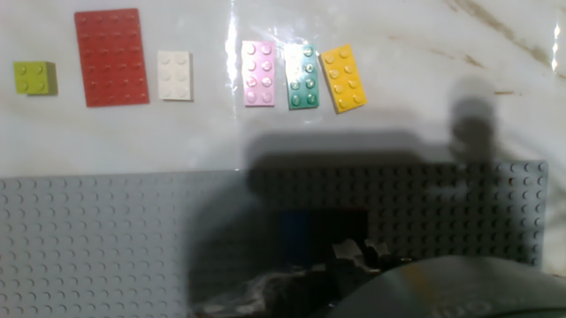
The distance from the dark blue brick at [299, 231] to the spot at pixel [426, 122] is 0.092 m.
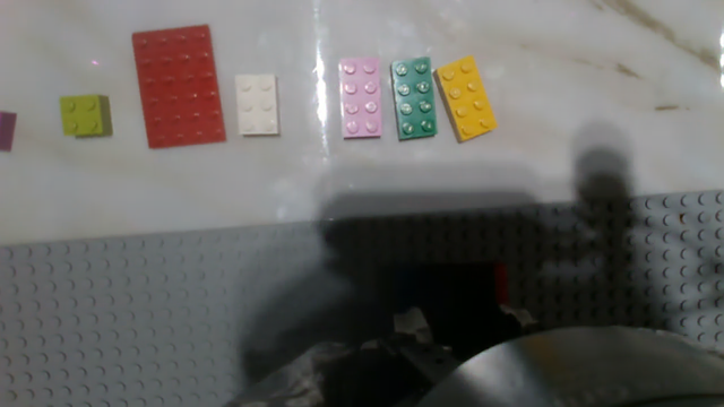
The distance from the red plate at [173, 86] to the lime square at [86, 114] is 0.036 m.
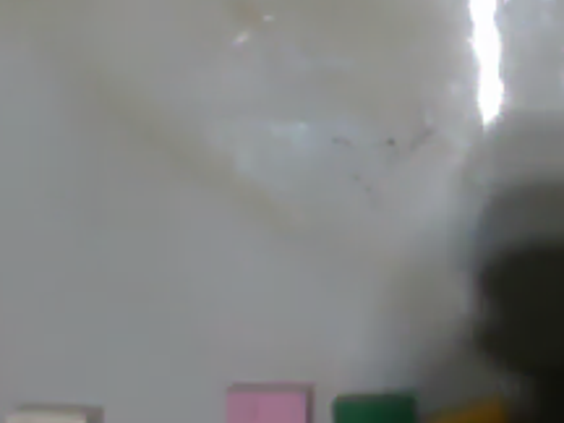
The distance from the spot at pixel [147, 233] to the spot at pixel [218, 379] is 0.033 m.
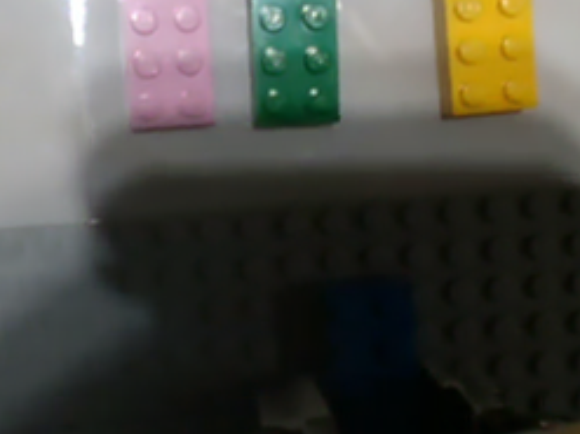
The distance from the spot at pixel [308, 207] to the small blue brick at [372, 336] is 0.028 m.
